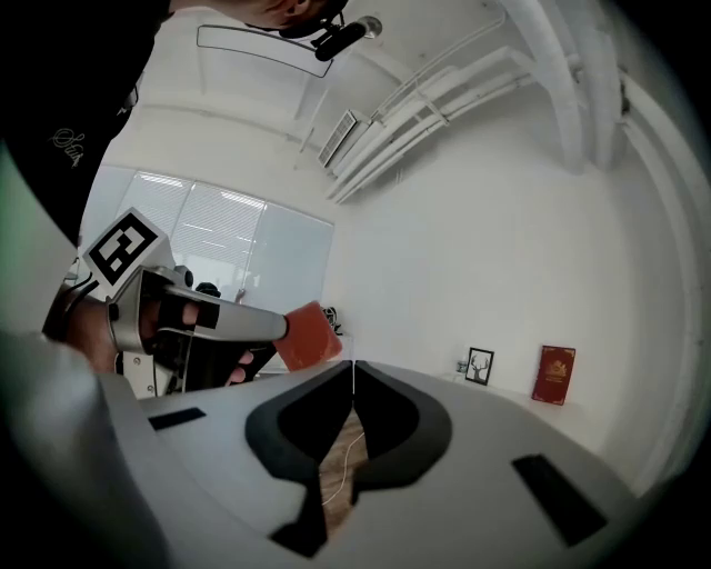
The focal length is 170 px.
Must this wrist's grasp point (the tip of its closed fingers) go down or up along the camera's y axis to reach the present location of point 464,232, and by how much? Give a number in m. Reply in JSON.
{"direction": "up", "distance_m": 0.402}

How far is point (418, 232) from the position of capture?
1451mm

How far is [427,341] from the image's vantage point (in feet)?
3.827

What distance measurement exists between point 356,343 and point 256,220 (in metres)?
2.059

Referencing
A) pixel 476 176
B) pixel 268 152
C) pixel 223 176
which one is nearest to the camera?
pixel 476 176

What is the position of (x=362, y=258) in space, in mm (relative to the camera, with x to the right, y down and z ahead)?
(84, -293, 2164)

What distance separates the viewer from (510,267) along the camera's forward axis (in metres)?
0.773

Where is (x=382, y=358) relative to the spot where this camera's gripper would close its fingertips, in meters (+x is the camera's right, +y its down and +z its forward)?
(0.260, 0.692, 1.399)

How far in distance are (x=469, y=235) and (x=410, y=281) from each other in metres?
0.611

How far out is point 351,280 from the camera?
7.515 feet

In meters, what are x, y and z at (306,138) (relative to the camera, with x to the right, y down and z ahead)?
(-0.706, -2.003, 1.876)

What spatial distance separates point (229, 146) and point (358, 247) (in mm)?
2515

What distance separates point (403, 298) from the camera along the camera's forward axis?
1455mm

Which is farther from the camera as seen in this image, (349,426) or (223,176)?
(223,176)

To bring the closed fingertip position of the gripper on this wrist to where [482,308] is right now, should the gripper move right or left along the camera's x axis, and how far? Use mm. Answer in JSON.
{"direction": "right", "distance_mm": 787}

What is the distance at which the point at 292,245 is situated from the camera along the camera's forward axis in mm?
2245

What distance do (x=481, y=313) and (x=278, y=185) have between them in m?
2.792

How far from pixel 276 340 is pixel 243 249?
2.259 meters

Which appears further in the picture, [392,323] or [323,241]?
[323,241]

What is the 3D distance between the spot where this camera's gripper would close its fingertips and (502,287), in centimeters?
110.9

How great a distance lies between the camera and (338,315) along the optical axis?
95.42 inches

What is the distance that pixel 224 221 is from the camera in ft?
5.782

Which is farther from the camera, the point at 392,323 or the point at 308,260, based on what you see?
the point at 308,260

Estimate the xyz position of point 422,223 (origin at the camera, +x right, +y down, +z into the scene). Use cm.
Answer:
(60.8, -52.1, 142.8)

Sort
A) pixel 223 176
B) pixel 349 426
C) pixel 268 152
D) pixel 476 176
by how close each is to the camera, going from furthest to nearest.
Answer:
pixel 268 152 → pixel 223 176 → pixel 349 426 → pixel 476 176

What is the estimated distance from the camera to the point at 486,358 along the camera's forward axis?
0.780 m

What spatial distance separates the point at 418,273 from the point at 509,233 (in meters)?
0.746
